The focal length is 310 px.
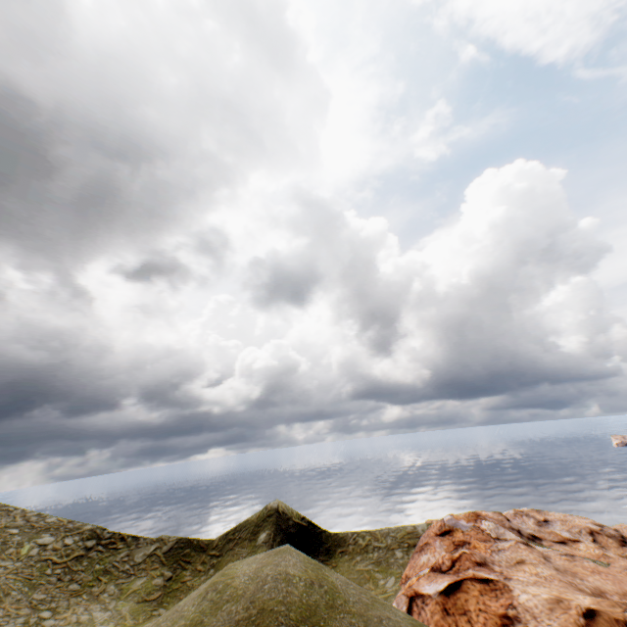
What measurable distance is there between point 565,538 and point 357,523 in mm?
57673

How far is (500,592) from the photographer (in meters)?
14.6

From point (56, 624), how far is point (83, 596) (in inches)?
117

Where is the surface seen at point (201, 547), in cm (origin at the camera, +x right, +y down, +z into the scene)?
(-972, 2024, 2716)

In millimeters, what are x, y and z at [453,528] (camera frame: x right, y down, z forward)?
(10625, 16366, 23859)

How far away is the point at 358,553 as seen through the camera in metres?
25.4

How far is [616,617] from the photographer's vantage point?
40.6ft

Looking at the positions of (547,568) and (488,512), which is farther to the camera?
(488,512)

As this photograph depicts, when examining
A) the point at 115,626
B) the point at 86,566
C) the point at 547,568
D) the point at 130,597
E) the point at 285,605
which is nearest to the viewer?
the point at 285,605

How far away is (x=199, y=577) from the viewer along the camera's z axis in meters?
24.4

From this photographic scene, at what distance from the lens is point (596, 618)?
12.3m

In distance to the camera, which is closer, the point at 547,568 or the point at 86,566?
the point at 547,568

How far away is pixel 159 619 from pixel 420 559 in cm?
1974

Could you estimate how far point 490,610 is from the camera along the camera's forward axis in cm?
1384

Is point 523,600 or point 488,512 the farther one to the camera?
point 488,512

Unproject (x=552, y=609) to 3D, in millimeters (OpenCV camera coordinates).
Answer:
(9916, 12319, 13031)

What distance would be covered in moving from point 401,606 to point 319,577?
1050 cm

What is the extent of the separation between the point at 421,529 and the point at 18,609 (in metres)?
28.8

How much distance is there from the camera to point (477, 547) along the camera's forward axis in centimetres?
2058

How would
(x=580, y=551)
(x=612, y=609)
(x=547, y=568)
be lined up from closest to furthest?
(x=612, y=609) → (x=547, y=568) → (x=580, y=551)

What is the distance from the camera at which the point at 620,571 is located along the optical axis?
23438 millimetres

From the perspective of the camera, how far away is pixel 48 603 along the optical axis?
20.7 m

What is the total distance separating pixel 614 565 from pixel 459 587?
21.8 m
